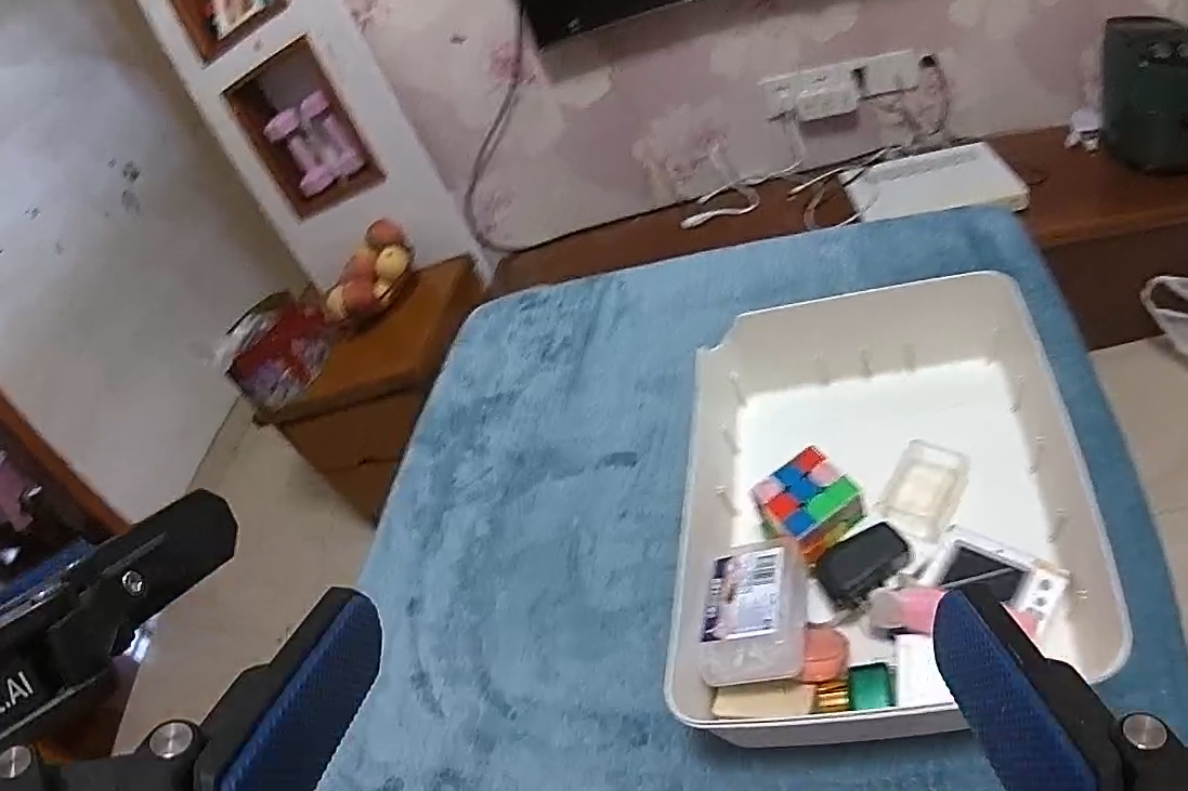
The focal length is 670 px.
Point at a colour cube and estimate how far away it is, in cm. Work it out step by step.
Pixel: (809, 501)
Edge pixels: (771, 536), (840, 472)
Size in the image = sqrt((840 - 771)^2 + (536 - 472)^2) = 94 px
Real size ≈ 6.1 cm
Depth = focal length * real size / size in the image = 670 * 6.1 / 94 = 43.5 cm
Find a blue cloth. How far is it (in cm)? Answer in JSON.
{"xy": [514, 764], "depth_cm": 40.5}
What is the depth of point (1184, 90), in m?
0.870
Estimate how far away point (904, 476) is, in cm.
45.8
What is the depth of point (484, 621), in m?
0.500
